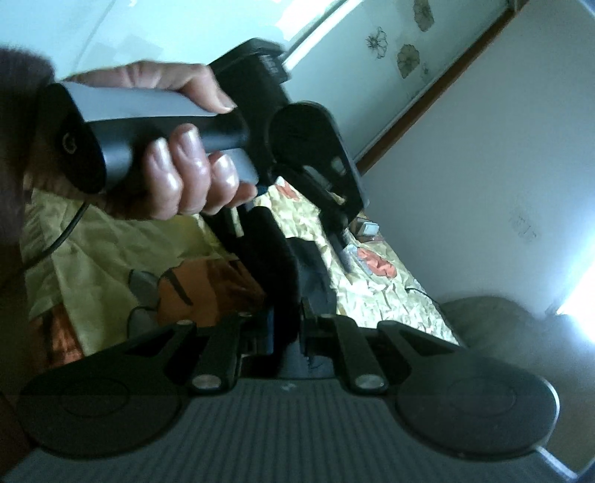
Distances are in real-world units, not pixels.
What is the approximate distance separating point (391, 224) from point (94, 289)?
1320 millimetres

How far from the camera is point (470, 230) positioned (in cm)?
107.4

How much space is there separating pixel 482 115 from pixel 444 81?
10.97 inches

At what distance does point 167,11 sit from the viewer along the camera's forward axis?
1.343 feet

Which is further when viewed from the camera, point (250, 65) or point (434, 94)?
point (434, 94)

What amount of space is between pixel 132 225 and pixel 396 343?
20.1cm

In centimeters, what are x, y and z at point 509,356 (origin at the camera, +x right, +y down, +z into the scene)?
(98.8, 54.5, 85.2)

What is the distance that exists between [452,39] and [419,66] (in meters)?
0.302

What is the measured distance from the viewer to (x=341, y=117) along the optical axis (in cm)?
103.3

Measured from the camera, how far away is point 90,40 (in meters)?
0.356

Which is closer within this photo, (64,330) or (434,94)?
(64,330)

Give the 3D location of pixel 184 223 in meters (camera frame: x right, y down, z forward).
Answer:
(-0.097, -0.010, 0.243)

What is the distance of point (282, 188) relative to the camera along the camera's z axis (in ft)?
1.638

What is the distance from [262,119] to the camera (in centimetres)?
17.0

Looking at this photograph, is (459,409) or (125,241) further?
(125,241)

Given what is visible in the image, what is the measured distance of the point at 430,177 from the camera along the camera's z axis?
1203 millimetres

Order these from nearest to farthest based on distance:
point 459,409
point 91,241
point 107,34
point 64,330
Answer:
point 459,409 → point 64,330 → point 91,241 → point 107,34

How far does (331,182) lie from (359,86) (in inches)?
37.68

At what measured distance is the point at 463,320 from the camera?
1018 millimetres

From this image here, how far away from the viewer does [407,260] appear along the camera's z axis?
4.035ft

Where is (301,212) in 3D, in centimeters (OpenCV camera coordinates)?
(2.1, -3.9, 48.7)

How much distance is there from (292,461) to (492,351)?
1.348 metres

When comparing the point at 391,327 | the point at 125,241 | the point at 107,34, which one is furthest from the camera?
the point at 107,34
